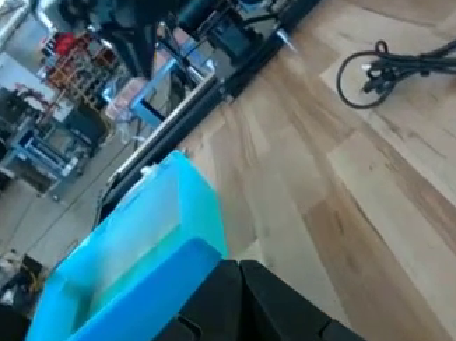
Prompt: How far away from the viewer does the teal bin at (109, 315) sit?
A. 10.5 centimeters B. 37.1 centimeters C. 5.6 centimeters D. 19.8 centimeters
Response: B

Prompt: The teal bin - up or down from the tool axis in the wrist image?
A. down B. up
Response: A

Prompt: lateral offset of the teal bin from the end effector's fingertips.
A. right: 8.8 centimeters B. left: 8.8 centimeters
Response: B

